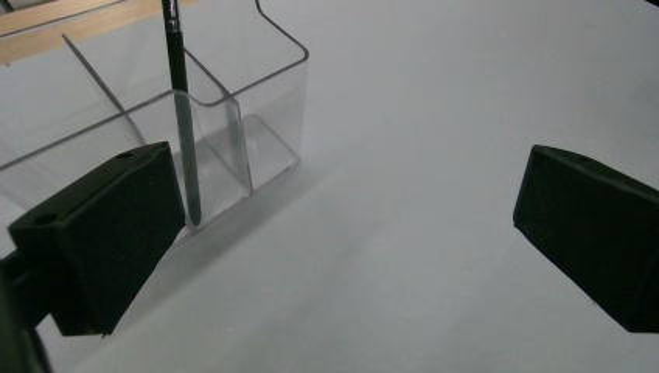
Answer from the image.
please estimate depth for the pen located at <181, 117>
No need to be exact.
Answer:
about 0.13 metres
How far from the camera would you say the point at <563, 53> is? No need to be exact.
Answer:
about 0.33 metres
Say the depth of the point at <207, 149>. No need to be exact.
Answer:
about 0.15 metres
I want to know how far the point at <521, 238> is from the point at <207, 149>. No need to be exact.
Answer:
about 0.20 metres
Work out which of the point at <521, 238> and the point at <296, 20> is closer to the camera.
Answer:
the point at <521, 238>
Say how much deeper the point at <277, 100> sits than the point at <160, 115>. No need to be exact.
Answer:
about 0.04 metres
